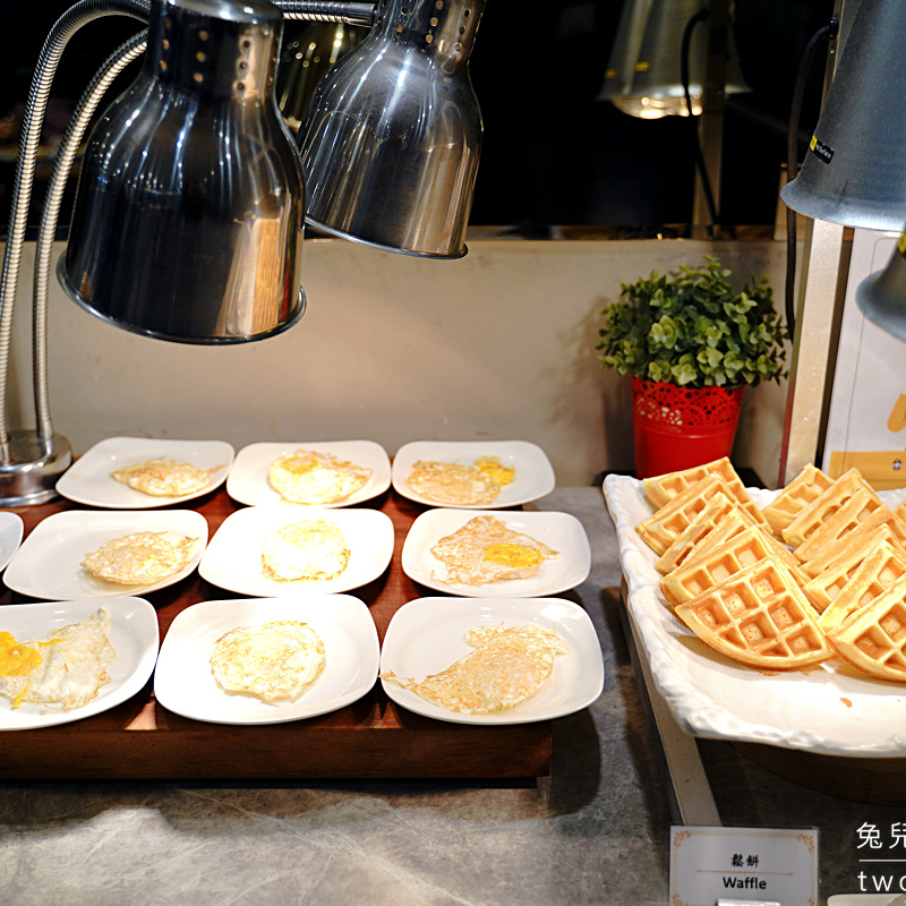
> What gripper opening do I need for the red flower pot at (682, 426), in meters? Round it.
about 0.11 meters
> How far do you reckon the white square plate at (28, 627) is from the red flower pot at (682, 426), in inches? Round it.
about 25 inches
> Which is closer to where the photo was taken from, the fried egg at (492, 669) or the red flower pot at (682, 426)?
the fried egg
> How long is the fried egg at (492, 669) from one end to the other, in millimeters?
about 110 millimeters
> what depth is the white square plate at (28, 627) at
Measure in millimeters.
about 794 millimeters
